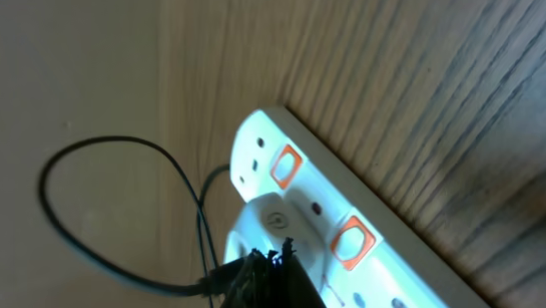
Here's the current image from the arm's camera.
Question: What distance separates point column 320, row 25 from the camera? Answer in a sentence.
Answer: The distance between the camera and point column 320, row 25 comes out to 6.9 inches.

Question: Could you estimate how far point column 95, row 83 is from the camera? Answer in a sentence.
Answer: The camera sees point column 95, row 83 at a depth of 16.2 inches.

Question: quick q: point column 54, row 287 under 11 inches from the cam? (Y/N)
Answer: N.

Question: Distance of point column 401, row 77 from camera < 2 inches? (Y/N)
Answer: N.

